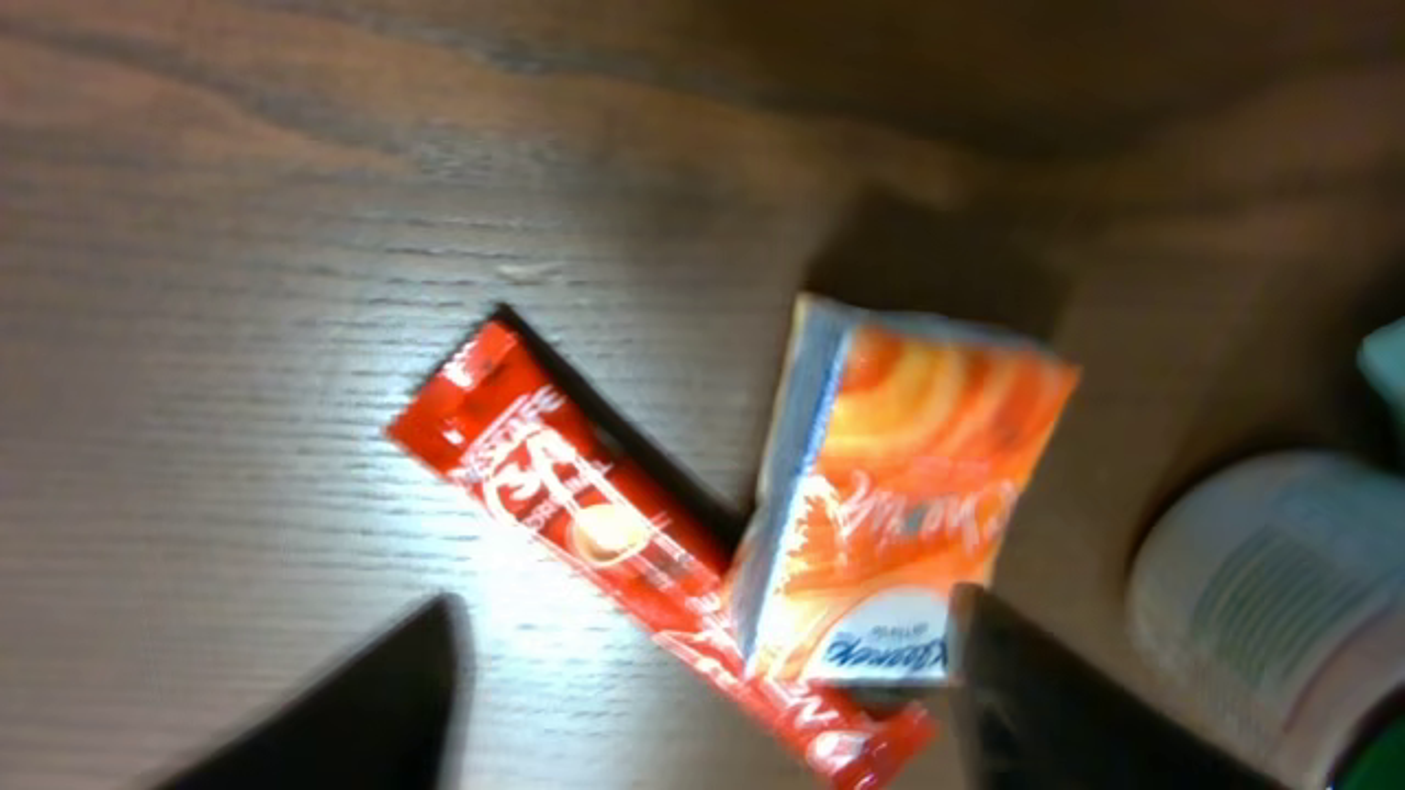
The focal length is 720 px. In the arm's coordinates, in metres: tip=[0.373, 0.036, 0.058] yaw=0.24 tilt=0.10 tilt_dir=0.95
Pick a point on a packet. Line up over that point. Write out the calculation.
Packet: at (510, 426)
Going straight down, the gripper lands at: (673, 438)
Gap right in the image ≈ -0.035 m
Gap up in the image ≈ 0.005 m
Image right, in the arm's axes = (cos(yaw), sin(yaw)) = (cos(0.24), sin(0.24)) = (0.971, 0.238)
Image up, in the arm's axes = (-sin(yaw), cos(yaw)) = (-0.238, 0.971)
Move = gap right · image right + gap up · image up = -0.035 · (0.971, 0.238) + 0.005 · (-0.238, 0.971) = (-0.035, -0.003) m
New position = tip + move = (0.373, 0.036) + (-0.035, -0.003) = (0.338, 0.033) m
Distance to move = √((-0.035)² + (-0.003)²) = 0.035 m
Lined up before moving (within 0.02 m)? 0.035 ≥ 0.02, so no
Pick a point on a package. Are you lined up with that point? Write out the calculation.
Package: at (925, 396)
Going straight down, the gripper lands at: (673, 438)
Gap right in the image ≈ 0.043 m
Gap up in the image ≈ 0.021 m
Image right, in the arm's axes = (cos(yaw), sin(yaw)) = (cos(0.24), sin(0.24)) = (0.971, 0.238)
Image up, in the arm's axes = (-sin(yaw), cos(yaw)) = (-0.238, 0.971)
Move = gap right · image right + gap up · image up = 0.043 · (0.971, 0.238) + 0.021 · (-0.238, 0.971) = (0.037, 0.031) m
New position = tip + move = (0.373, 0.036) + (0.037, 0.031) = (0.410, 0.067) m
Distance to move = √(0.037² + 0.031²) = 0.048 m
Lined up (within 0.02 m)? 0.048 ≥ 0.02, so no
